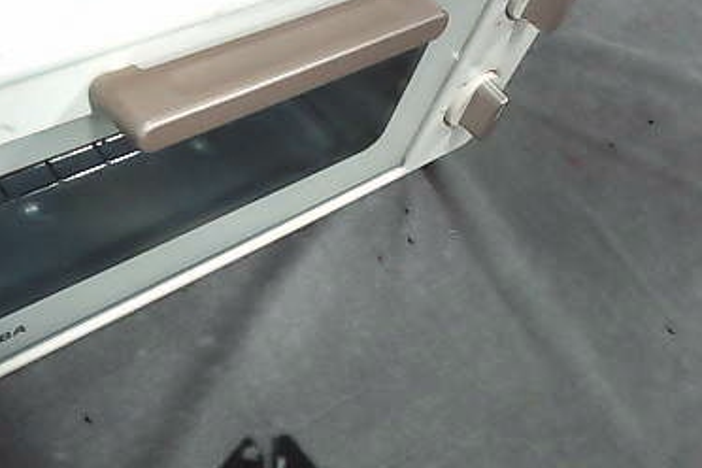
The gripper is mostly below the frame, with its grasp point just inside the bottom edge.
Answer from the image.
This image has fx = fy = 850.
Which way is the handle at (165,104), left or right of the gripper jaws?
Left, no doubt.
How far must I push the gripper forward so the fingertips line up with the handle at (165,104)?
Roughly 6.2 in ahead of the tips.
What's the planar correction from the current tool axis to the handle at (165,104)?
The gripper should go 1.3 in to the left and 0.9 in up.
